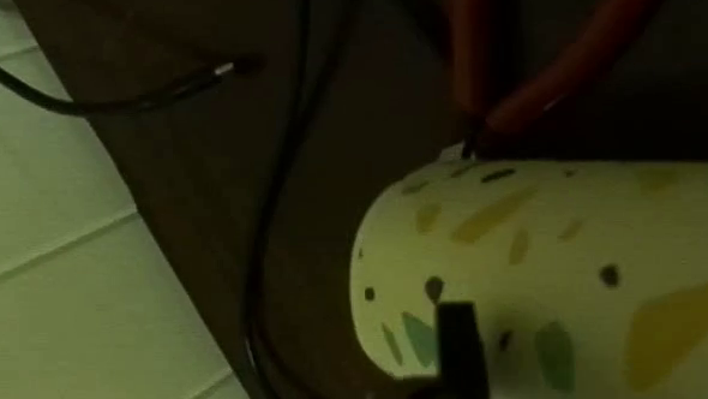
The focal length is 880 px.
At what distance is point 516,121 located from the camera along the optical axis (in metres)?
0.226

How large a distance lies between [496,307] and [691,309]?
45mm

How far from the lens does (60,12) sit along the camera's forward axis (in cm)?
36.3

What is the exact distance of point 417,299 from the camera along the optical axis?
7.62 inches

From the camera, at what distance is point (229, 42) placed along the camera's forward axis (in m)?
0.306

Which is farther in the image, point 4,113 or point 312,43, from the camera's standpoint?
point 4,113

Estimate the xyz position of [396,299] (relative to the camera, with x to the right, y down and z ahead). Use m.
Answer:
(0.010, 0.023, 0.204)

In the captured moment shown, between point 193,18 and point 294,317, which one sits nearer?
point 193,18

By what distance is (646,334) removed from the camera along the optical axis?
0.131 m

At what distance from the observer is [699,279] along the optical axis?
12.8 centimetres

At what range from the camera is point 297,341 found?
339 mm

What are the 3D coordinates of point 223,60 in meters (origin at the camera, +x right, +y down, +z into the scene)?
(-0.045, -0.048, 0.312)

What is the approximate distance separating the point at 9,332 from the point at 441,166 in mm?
204

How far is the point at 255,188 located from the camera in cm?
32.4

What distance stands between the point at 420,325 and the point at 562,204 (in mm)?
46

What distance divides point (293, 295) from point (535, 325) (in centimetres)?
18.7

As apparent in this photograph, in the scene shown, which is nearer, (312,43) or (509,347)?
(509,347)

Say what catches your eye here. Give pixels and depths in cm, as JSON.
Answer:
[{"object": "cup", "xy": [594, 293], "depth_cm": 14.3}]
